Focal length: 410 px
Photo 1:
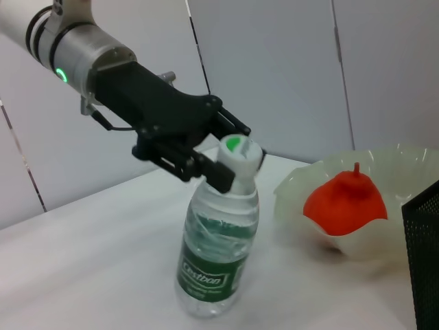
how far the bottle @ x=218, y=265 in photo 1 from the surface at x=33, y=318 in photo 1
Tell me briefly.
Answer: Roughly 25.5 cm in a straight line.
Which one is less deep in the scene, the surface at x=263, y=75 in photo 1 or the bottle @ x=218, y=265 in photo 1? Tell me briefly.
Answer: Going with the bottle @ x=218, y=265 in photo 1.
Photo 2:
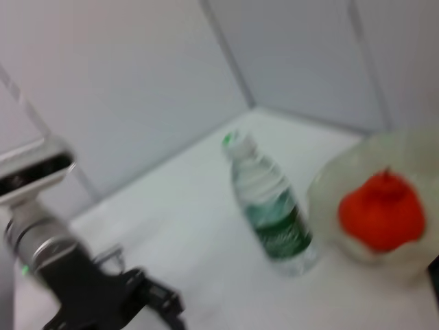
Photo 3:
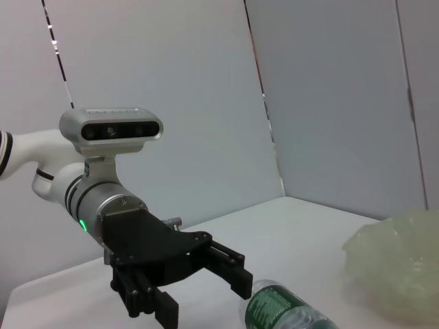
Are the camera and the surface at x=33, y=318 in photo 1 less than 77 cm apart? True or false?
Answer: true
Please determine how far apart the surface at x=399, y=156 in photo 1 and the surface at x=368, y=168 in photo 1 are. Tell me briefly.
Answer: Estimated: 3.9 cm.
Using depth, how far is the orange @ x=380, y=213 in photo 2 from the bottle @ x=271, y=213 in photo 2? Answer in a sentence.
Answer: The distance is about 11.2 cm.
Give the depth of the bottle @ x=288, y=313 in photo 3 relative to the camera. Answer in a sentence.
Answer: It's about 37.2 cm away.
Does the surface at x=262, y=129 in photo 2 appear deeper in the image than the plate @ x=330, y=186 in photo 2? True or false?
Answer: true
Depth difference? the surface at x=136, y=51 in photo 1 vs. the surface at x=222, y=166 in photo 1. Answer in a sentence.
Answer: The surface at x=136, y=51 in photo 1 is 54.5 cm farther back.
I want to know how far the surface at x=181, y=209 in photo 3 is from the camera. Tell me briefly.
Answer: Roughly 89.2 cm.
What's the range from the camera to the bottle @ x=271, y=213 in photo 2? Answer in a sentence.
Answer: The camera is 42.6 cm from the bottle @ x=271, y=213 in photo 2.
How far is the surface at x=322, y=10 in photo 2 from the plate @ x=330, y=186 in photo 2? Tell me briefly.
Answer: Around 25.6 cm, point to point.
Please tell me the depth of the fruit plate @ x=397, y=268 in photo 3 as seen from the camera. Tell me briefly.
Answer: Maybe 50.4 cm.
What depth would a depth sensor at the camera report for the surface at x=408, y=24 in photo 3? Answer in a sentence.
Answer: Its depth is about 55.3 cm.
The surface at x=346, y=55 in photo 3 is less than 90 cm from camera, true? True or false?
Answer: true
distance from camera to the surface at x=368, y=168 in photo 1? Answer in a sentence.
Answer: The camera is 53.6 cm from the surface at x=368, y=168 in photo 1.
